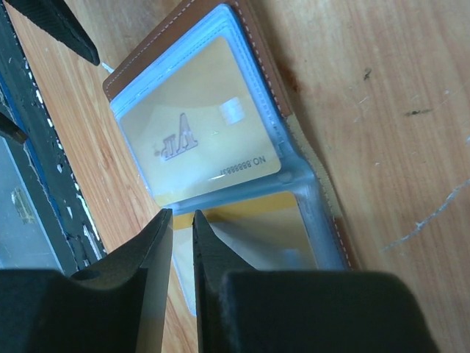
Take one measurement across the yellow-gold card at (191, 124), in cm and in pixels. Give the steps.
True span ≈ 5.4 cm
Edges: (170, 75), (220, 188)
Apparent span = √((220 − 170)² + (188 − 75)²) = 124 px
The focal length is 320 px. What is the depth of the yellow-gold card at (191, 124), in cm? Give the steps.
Depth = focal length × true span / apparent span = 320 × 5.4 / 124 = 13.9 cm
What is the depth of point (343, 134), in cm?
11.0
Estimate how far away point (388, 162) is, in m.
0.103
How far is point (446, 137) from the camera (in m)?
0.091
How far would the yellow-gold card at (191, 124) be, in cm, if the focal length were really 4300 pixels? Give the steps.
Depth = focal length × true span / apparent span = 4300 × 5.4 / 124 = 187.3 cm
